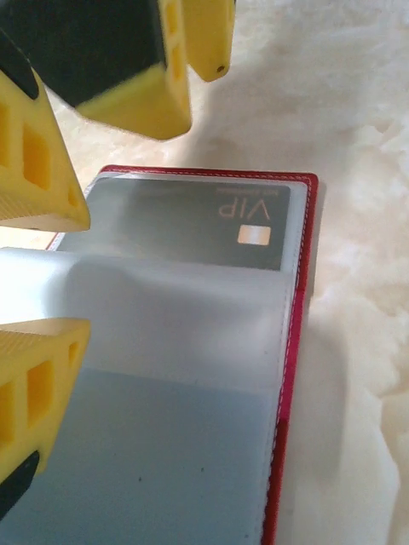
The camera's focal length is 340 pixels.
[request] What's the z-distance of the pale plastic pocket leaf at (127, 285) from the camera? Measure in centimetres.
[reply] I'd say 11.7 centimeters.
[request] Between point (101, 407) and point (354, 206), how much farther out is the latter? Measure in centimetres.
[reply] That's about 4.0 centimeters.
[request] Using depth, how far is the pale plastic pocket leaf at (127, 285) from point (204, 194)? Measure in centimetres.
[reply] ~5.9 centimeters
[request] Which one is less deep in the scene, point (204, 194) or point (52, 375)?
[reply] Point (52, 375) sits closer.
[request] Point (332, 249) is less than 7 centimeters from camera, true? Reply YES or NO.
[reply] NO
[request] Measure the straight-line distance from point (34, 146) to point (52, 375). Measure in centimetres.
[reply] My estimate is 4.9 centimeters.
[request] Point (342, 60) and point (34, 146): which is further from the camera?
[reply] Probably point (342, 60).
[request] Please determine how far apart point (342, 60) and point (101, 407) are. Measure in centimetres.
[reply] Somewhere around 23.9 centimeters.
